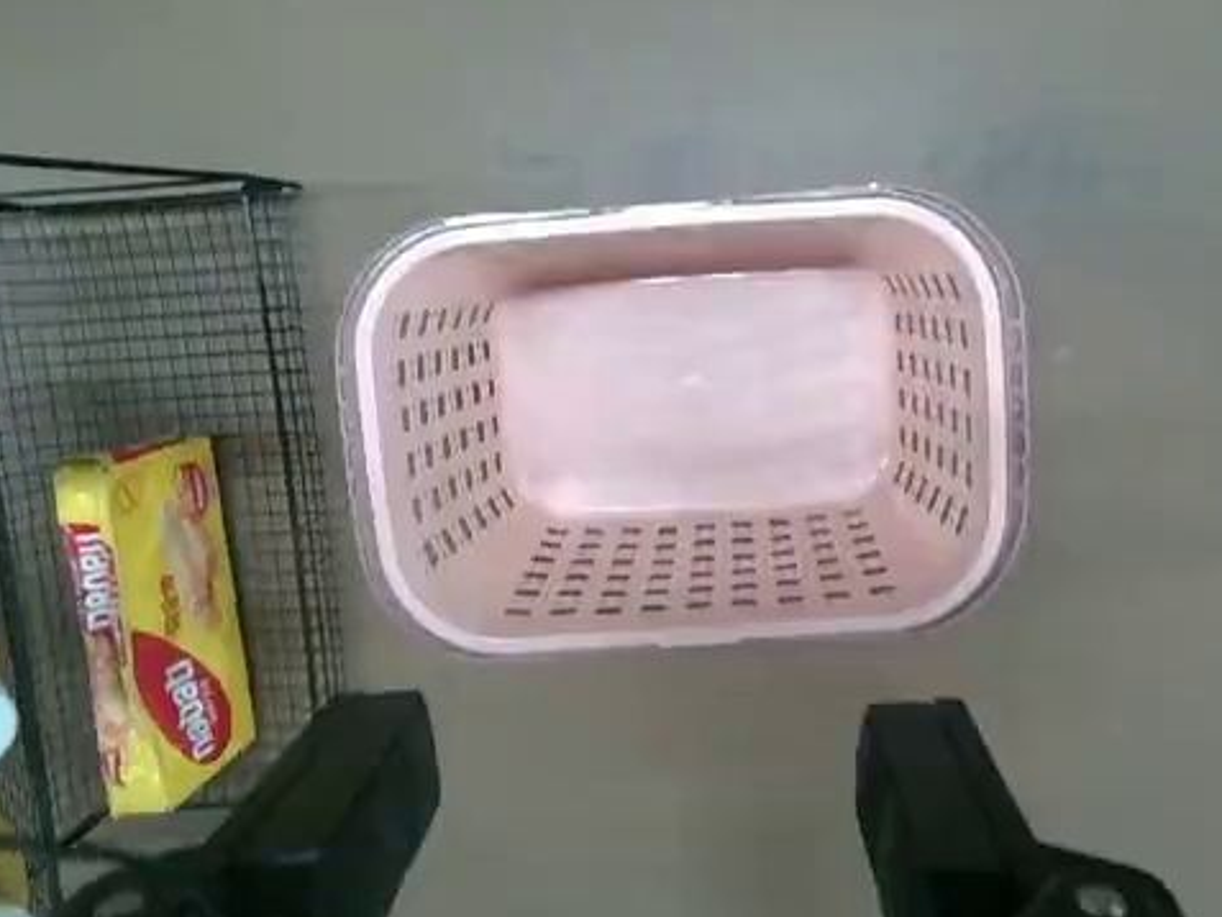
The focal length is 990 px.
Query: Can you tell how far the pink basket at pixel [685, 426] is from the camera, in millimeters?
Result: 603mm
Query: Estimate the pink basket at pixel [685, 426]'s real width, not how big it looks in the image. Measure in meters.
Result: 0.196m
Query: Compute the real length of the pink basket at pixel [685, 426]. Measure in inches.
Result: 11.7in
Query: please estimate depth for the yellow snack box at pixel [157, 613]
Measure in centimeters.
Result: 55.5cm
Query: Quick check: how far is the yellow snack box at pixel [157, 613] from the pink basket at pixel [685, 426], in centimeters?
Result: 31.8cm
